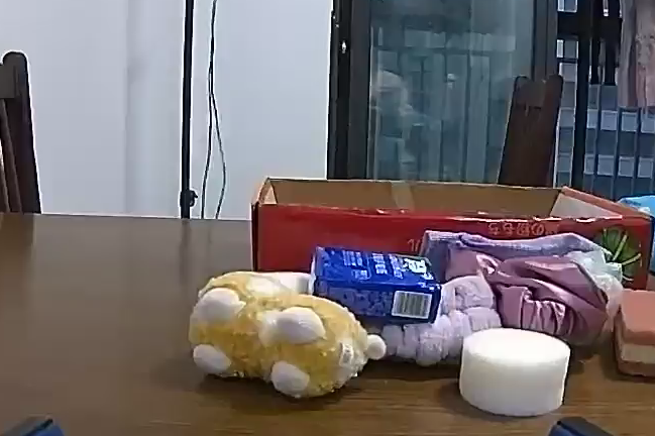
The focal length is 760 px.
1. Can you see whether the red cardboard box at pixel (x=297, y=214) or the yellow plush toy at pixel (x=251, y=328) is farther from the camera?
The red cardboard box
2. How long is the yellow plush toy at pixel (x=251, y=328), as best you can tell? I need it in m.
0.099 m
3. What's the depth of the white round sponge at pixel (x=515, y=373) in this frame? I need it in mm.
376 mm
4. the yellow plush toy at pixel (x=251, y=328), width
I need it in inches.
1.9 in
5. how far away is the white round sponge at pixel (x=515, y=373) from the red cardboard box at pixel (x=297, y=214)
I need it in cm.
23.7 cm
